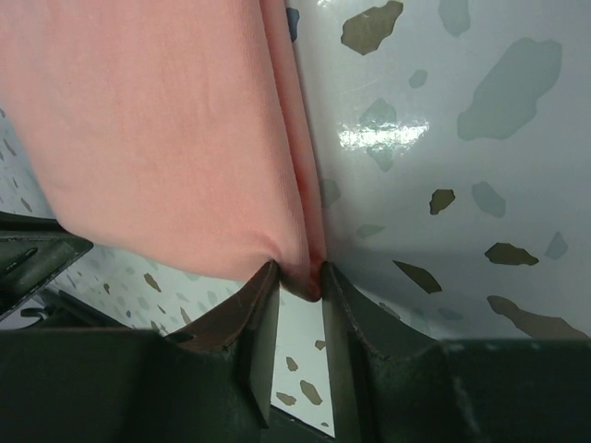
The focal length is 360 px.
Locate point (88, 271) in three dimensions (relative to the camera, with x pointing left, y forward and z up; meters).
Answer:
(0.220, 0.370, -0.046)

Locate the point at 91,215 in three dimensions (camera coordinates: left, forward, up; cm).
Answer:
(13.1, 22.4, 0.7)

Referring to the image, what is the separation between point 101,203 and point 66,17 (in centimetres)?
9.5

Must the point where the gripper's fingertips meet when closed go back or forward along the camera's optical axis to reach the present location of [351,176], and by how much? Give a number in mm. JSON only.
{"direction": "back", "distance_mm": 24}

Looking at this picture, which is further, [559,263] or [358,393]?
[559,263]

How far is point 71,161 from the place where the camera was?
0.21 meters

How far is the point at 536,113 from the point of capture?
0.281 feet

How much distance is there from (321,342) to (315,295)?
0.152 feet

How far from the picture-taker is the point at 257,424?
0.09 meters

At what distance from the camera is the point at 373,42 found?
100mm

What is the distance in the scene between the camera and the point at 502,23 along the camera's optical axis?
3.22 inches

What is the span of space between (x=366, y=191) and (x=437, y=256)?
3.2cm

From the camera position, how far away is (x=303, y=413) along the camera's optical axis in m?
0.23

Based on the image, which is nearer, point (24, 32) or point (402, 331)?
point (402, 331)

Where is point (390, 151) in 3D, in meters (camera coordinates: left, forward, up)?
(-0.027, 0.113, 0.023)

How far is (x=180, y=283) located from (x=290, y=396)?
0.342ft

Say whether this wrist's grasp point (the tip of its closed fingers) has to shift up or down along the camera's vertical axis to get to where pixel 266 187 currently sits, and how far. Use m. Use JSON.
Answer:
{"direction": "up", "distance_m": 0.032}

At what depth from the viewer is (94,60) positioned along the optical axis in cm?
15.6

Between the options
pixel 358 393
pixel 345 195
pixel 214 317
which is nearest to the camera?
pixel 358 393

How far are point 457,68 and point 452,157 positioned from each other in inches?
0.92

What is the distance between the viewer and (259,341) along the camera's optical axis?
8.9 cm

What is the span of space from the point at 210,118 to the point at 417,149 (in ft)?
0.24

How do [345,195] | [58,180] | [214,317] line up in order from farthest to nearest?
[58,180] → [345,195] → [214,317]

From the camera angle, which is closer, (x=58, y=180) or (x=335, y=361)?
(x=335, y=361)

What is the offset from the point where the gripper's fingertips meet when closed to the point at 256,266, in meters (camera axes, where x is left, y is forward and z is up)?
(0.019, 0.006, 0.001)

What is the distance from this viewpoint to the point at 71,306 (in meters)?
0.46

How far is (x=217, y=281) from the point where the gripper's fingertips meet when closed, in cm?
8.4
